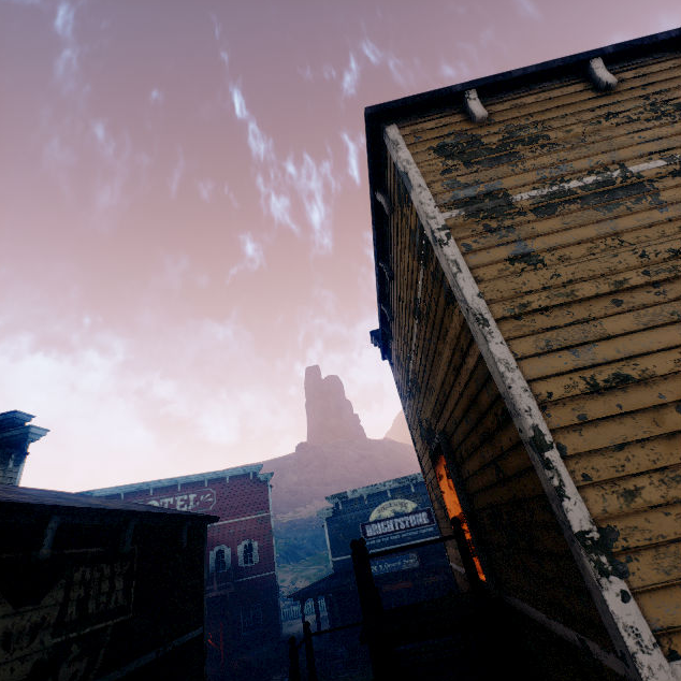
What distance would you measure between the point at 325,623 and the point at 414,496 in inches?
698

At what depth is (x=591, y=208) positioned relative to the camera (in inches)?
148

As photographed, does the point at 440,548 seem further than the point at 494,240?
Yes

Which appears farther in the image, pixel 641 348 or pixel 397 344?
pixel 397 344

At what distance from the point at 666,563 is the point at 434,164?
442 centimetres

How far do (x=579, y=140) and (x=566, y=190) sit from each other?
3.16 feet

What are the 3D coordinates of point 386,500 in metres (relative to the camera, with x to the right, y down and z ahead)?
(3.19, 11.06, 23.84)

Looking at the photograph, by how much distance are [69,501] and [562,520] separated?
653 centimetres

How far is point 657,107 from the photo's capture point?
4390 millimetres

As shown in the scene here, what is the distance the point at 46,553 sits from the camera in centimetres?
433

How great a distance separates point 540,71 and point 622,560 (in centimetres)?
583

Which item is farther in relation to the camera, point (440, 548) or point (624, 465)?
point (440, 548)

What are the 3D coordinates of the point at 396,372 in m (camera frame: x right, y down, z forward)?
(1.74, 0.97, 10.51)

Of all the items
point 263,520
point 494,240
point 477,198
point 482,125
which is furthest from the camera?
point 263,520

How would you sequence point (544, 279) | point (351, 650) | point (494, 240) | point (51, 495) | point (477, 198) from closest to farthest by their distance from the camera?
point (544, 279) → point (494, 240) → point (477, 198) → point (51, 495) → point (351, 650)

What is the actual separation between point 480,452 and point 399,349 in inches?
195

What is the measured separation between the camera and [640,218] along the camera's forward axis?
3602 mm

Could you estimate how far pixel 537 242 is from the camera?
3.64 meters

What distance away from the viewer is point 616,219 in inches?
144

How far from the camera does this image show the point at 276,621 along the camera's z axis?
24.4m

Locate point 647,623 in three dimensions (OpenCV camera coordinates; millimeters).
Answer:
(1903, 1754, 2129)

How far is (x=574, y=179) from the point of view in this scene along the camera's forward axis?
13.1 feet

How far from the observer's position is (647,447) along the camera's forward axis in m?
2.60
